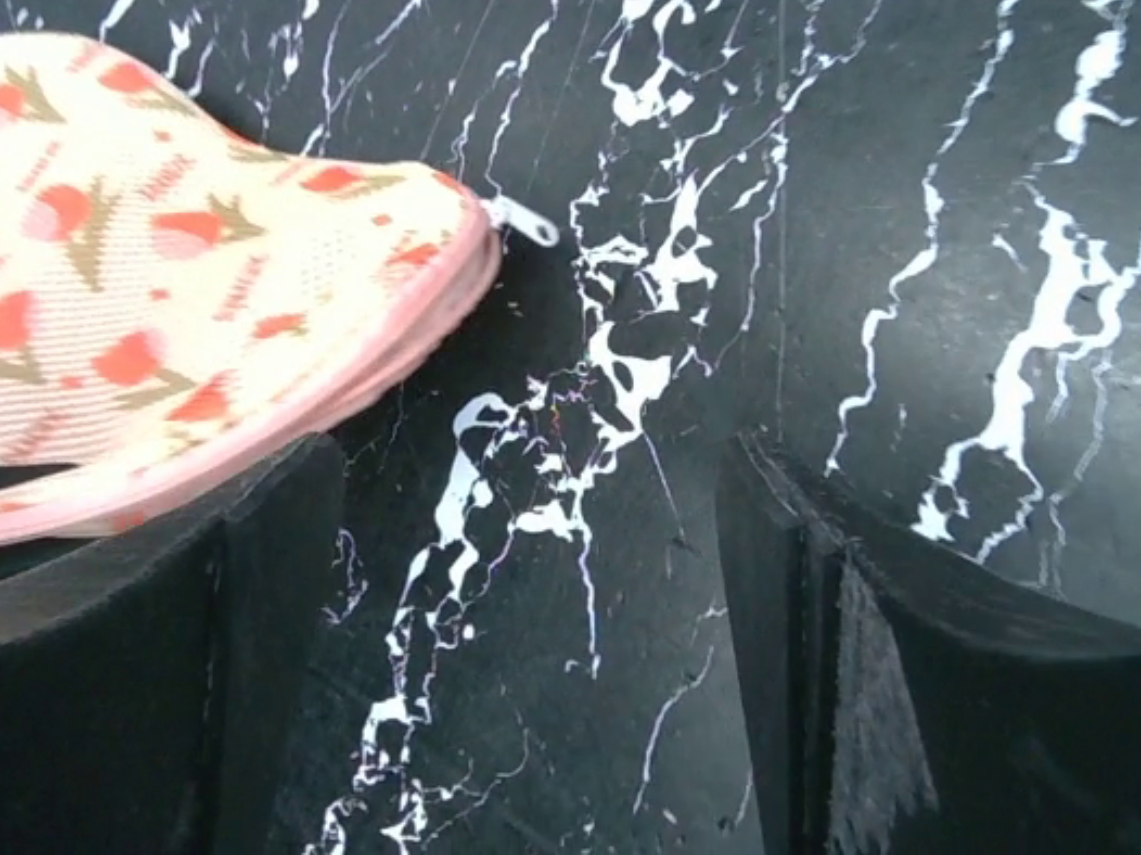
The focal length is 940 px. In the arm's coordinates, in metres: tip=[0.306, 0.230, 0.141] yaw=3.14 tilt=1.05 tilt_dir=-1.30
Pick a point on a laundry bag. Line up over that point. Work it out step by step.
Laundry bag: pixel (94, 289)
Going straight down, the gripper lands at: (731, 450)
Offset right in the image ≈ -0.184 m
Offset up in the image ≈ 0.051 m
Image right, in the arm's axes = (cos(yaw), sin(yaw)) = (cos(3.14), sin(3.14)) = (-1.000, 0.002)
Image up, in the arm's axes = (-sin(yaw), cos(yaw)) = (-0.002, -1.000)
Move = offset right × image right + offset up × image up = -0.184 × (-1.000, 0.002) + 0.051 × (-0.002, -1.000) = (0.184, -0.051) m
Target = tip + move = (0.306, 0.230) + (0.184, -0.051) = (0.490, 0.179) m
Length of the move = √(0.184² + (-0.051)²) = 0.191 m
Lined up before the move (within 0.02 m)? 0.191 ≥ 0.02, so no
